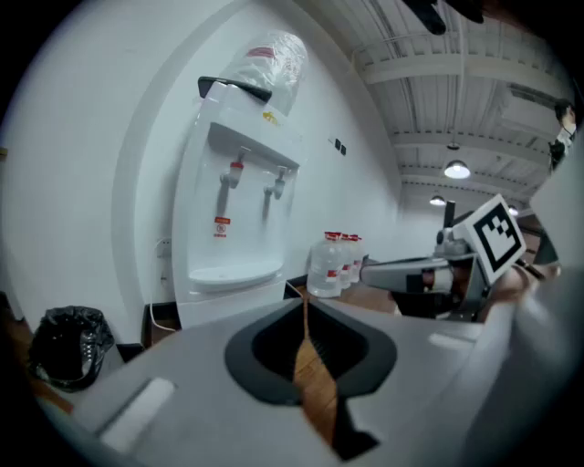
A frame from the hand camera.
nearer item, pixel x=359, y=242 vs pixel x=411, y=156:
pixel x=359, y=242
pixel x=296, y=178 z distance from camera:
363 mm
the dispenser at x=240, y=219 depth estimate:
299 mm
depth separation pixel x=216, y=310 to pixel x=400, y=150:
2466 mm
